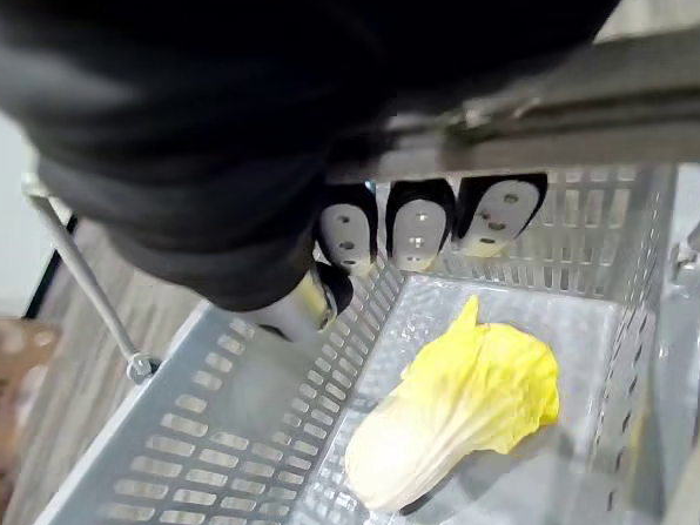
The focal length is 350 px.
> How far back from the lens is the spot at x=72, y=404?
about 103.0 cm
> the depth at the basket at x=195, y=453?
about 21.0 cm
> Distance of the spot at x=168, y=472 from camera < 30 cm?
yes
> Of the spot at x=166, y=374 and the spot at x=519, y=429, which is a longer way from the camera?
the spot at x=519, y=429
